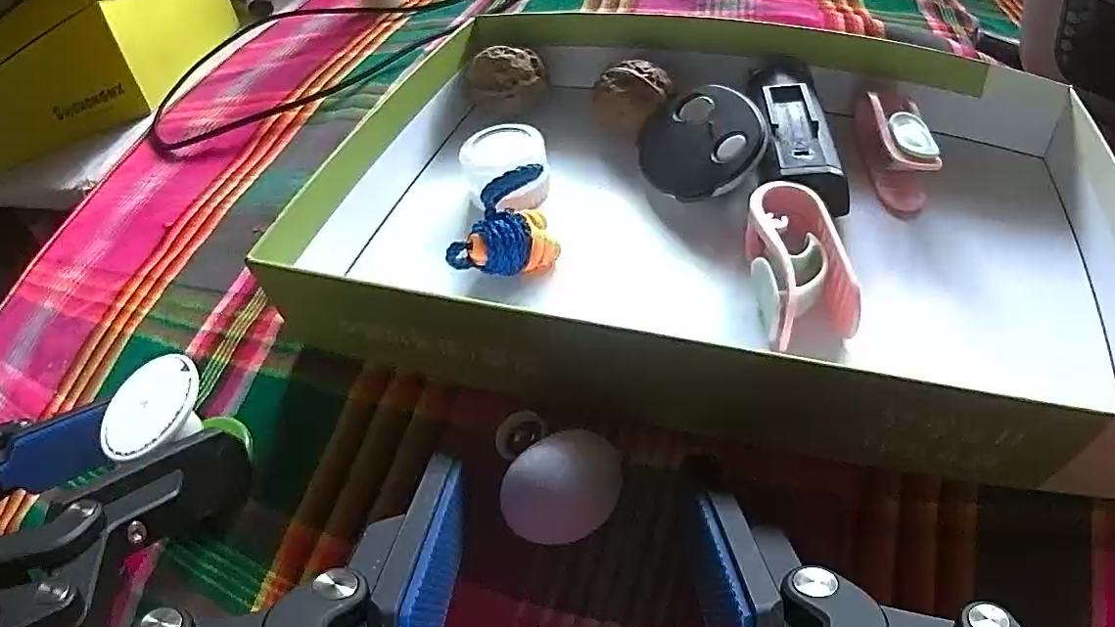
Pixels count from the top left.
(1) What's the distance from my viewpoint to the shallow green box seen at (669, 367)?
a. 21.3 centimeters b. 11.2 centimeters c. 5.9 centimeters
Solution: b. 11.2 centimeters
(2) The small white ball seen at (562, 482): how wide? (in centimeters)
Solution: 2.6 centimeters
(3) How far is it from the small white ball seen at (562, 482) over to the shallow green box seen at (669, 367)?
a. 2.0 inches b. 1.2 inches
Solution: b. 1.2 inches
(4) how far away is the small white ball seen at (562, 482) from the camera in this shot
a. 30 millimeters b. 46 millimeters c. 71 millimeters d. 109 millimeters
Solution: d. 109 millimeters
